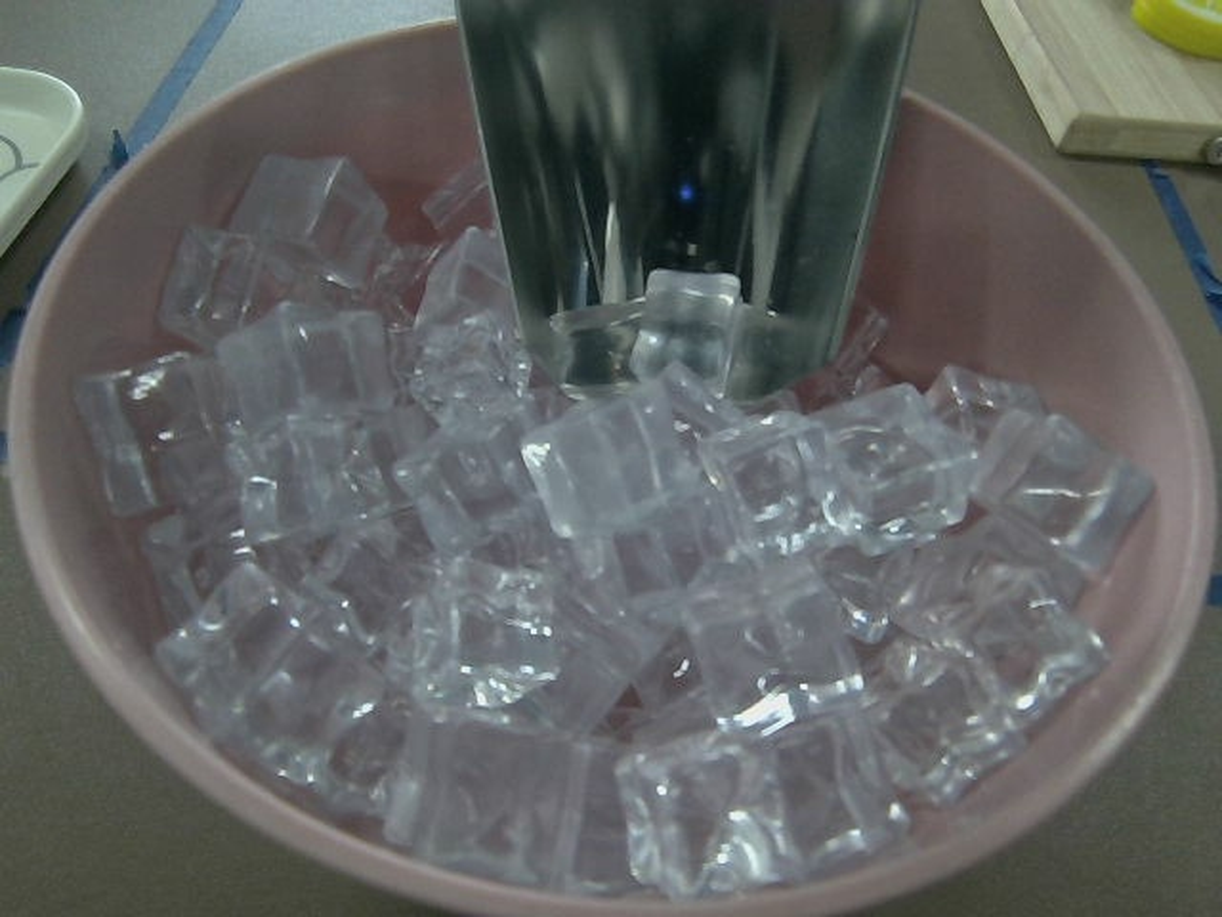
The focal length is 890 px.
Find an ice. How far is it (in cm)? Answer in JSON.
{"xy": [1045, 476], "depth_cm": 17.9}
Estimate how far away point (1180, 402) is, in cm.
16.0
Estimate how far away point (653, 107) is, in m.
0.186
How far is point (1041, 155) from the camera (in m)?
0.368
